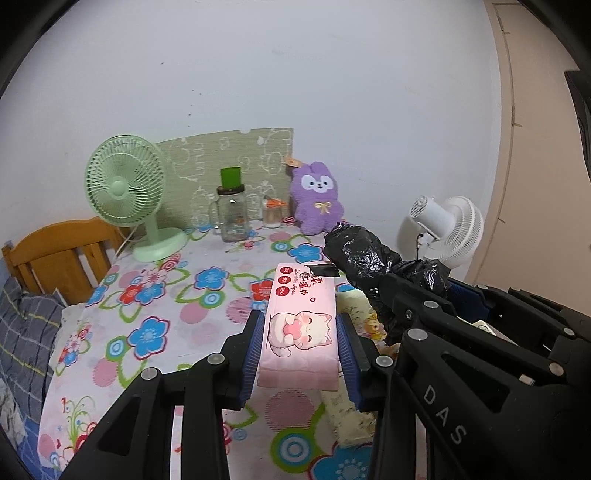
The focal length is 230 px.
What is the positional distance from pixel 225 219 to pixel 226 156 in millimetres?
208

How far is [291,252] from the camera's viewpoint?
53.1 cm

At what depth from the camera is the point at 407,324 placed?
9.7cm

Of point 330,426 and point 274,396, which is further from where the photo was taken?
point 274,396

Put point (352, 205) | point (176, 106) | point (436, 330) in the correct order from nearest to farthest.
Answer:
point (436, 330)
point (176, 106)
point (352, 205)

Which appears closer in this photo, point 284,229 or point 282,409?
point 282,409

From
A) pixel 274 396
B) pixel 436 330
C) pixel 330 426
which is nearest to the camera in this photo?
pixel 436 330

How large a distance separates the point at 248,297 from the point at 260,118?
1.622 feet

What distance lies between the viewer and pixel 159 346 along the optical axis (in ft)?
0.950

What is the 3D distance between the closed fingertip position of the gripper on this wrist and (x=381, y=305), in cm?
5.3

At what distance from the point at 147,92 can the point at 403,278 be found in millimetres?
757

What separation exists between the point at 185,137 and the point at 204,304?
482 millimetres

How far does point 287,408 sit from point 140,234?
697mm

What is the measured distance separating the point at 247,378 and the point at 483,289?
4.95 inches

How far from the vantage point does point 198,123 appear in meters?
0.518

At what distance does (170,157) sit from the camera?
54.6cm

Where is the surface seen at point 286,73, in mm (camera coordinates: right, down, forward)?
(-34, -531, 493)

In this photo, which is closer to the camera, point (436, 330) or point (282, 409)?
point (436, 330)

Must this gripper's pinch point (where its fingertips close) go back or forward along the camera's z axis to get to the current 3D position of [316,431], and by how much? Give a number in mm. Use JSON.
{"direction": "forward", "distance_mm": 71}

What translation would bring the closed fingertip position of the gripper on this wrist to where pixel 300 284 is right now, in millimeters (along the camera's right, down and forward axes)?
(1, -19, 11)

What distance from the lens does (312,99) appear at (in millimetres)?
552

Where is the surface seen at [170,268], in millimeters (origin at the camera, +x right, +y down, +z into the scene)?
(-298, 23, 475)

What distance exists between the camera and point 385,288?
0.126m

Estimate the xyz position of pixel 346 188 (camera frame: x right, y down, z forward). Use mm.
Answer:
(162, -235, 726)

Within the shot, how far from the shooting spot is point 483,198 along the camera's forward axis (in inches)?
33.89

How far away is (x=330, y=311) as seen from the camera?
12.5 cm

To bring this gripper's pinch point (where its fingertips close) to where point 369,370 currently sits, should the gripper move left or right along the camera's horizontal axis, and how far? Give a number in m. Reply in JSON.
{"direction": "right", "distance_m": 0.025}
